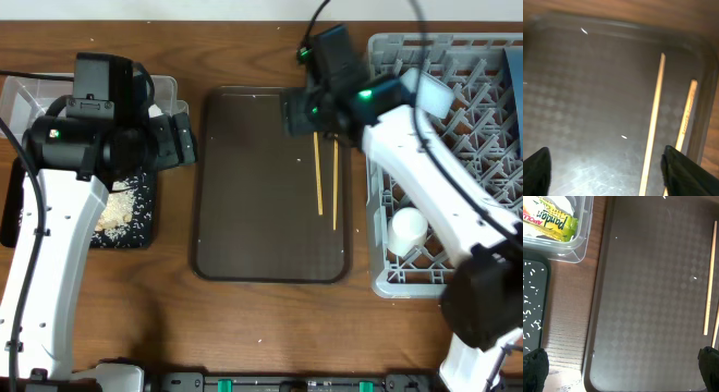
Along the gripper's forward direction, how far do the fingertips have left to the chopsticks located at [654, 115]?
14.0 centimetres.

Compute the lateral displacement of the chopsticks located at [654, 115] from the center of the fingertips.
6.9 centimetres to the right.

